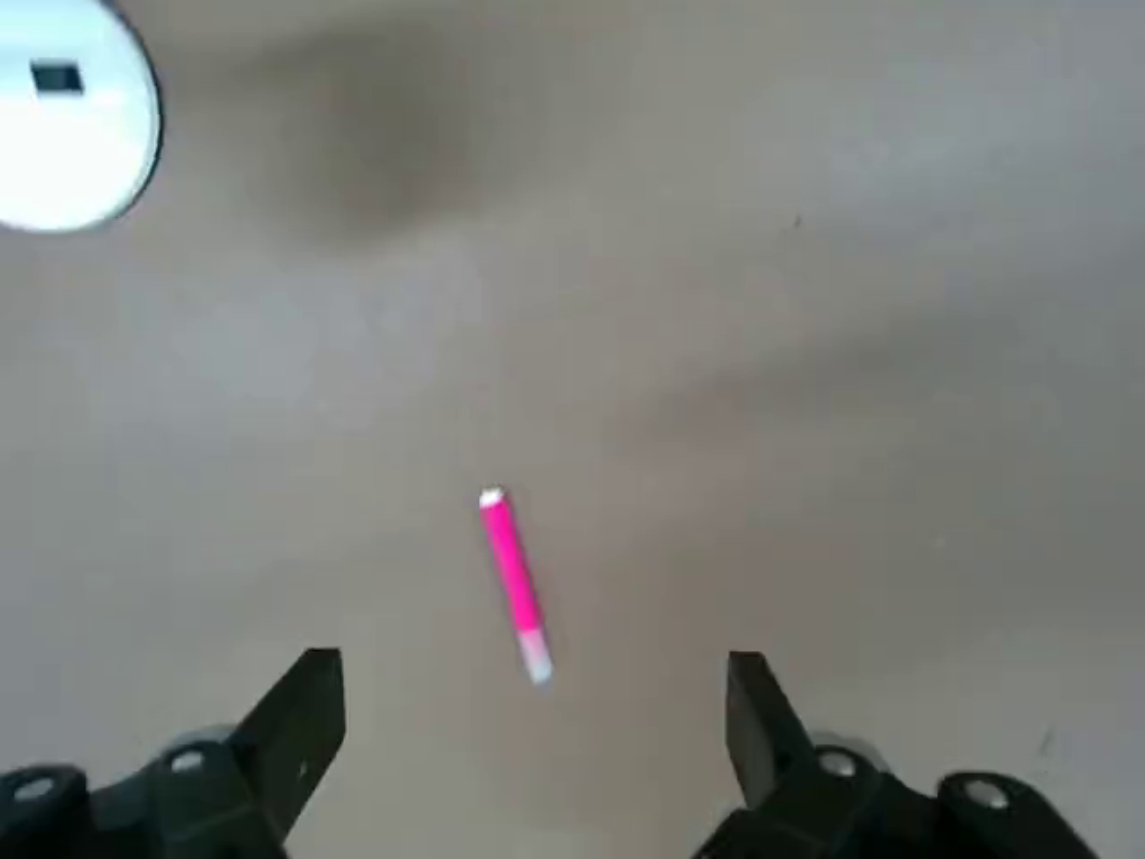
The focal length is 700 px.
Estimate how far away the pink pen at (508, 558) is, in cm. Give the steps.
True size ~ 13.7 cm
Opposite edges: (490, 489), (543, 683)
Size in pixels = sqrt((543 - 490)**2 + (683 - 489)**2) = 201 px
Depth = focal length * true size / size in pixels = 700 * 13.7 / 201 = 47.7 cm
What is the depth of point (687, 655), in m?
0.468
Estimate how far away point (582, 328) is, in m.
0.422
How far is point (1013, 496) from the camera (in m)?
0.440
